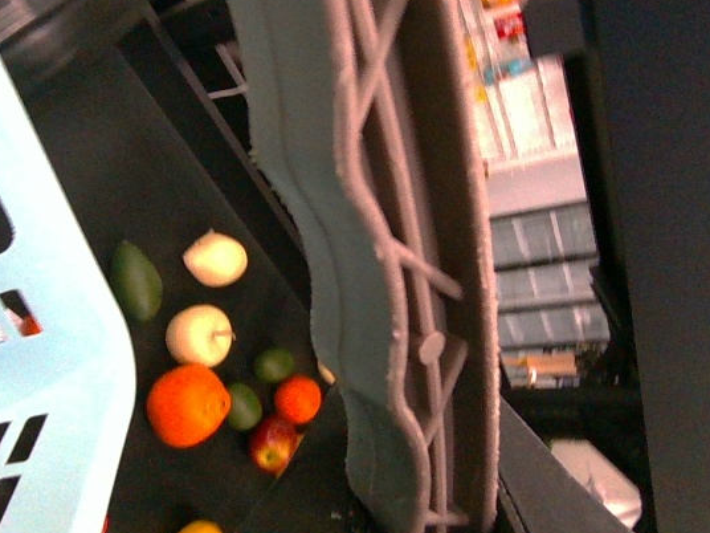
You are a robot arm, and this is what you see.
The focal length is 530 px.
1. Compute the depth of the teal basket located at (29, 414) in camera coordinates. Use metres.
0.234 metres
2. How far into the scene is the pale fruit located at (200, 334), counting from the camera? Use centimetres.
68.7 centimetres
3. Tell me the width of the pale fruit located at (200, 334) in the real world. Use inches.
3.3 inches
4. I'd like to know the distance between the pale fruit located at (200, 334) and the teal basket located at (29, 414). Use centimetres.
45.8 centimetres
